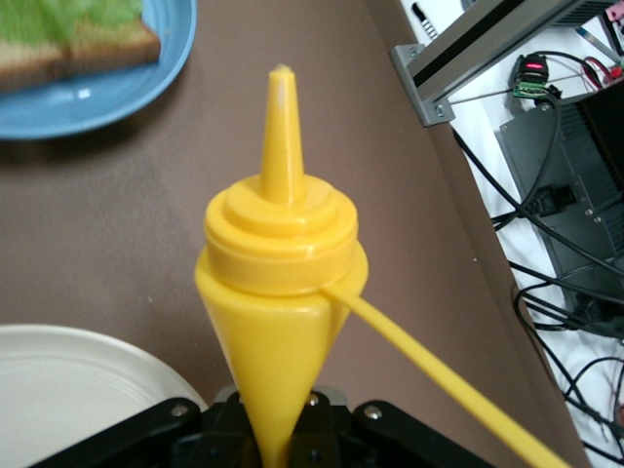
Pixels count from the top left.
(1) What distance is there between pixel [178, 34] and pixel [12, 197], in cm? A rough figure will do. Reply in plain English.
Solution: In the real scene, pixel [178, 34] and pixel [12, 197] are separated by 13 cm, point to point.
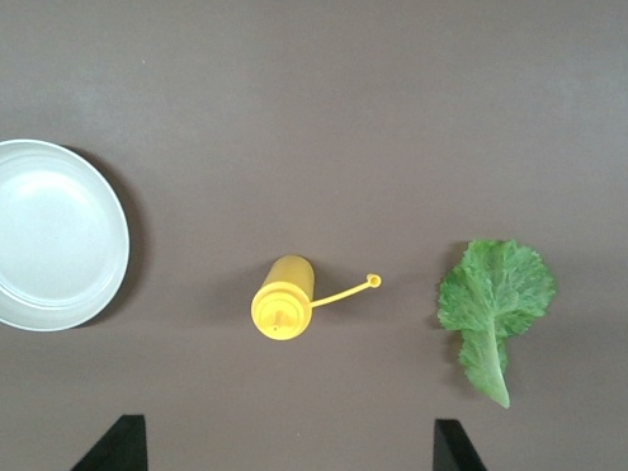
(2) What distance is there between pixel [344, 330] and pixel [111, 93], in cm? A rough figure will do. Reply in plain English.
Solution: In the real scene, pixel [344, 330] and pixel [111, 93] are separated by 34 cm, point to point.
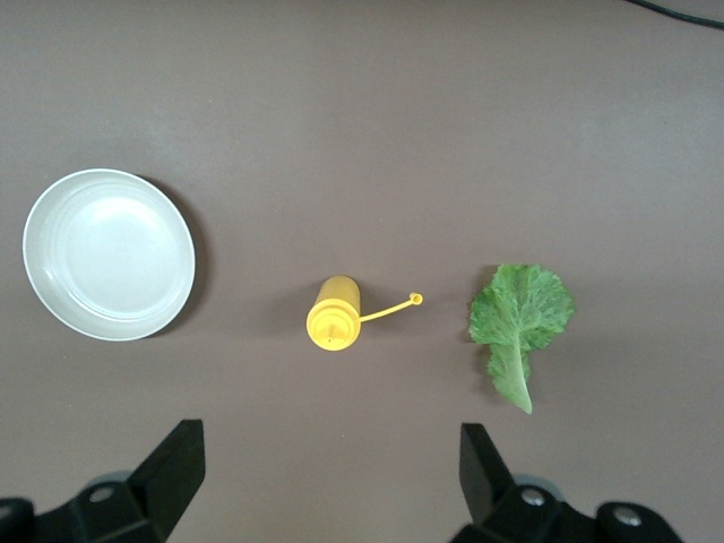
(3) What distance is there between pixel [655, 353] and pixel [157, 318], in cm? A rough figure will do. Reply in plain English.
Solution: In the real scene, pixel [655, 353] and pixel [157, 318] are separated by 60 cm, point to point.
